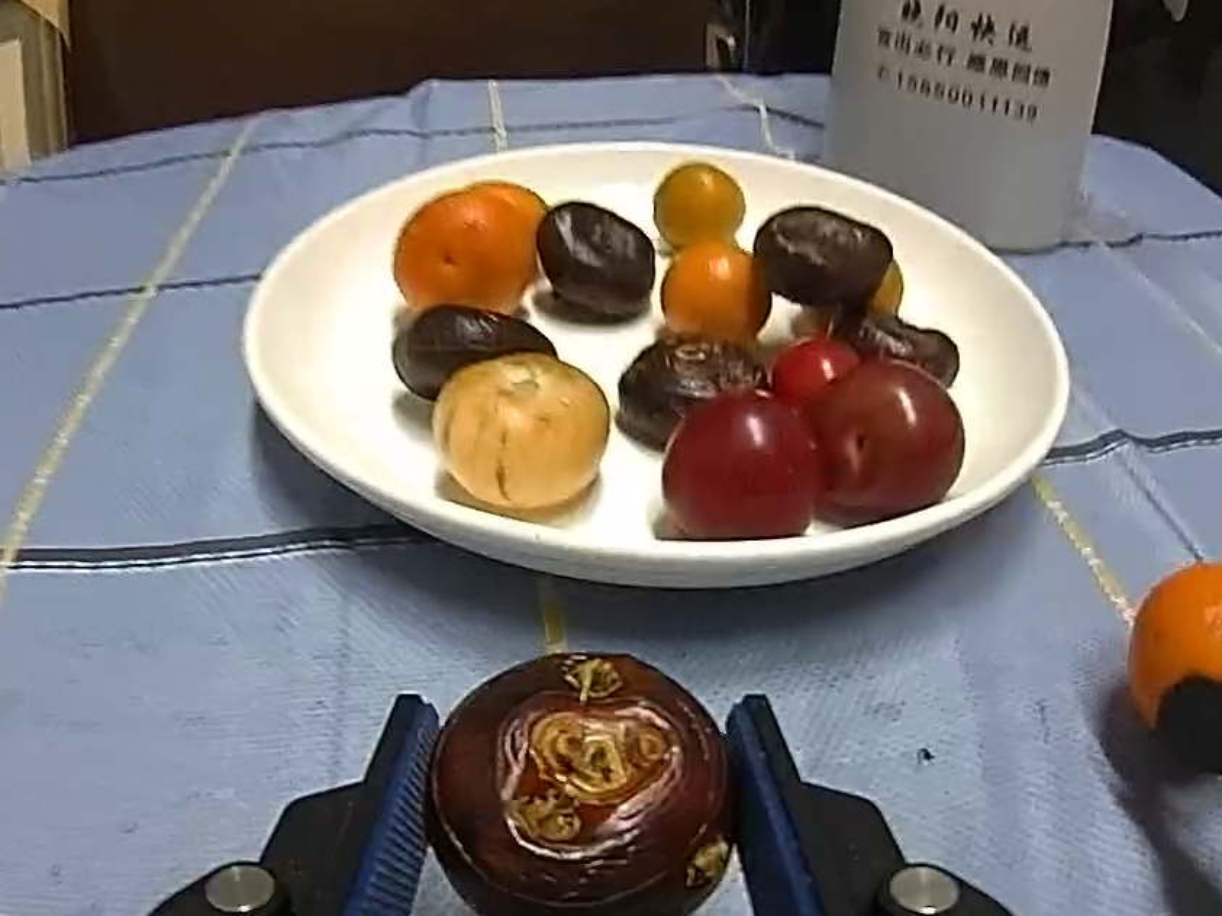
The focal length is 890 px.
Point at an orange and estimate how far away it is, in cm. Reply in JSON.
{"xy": [1208, 618], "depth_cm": 15.5}
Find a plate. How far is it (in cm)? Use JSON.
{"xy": [321, 316], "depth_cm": 28.3}
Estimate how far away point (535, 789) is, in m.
0.103
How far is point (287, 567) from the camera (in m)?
0.223
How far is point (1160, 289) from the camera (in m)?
0.368
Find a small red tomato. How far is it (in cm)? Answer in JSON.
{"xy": [740, 460], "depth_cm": 19.7}
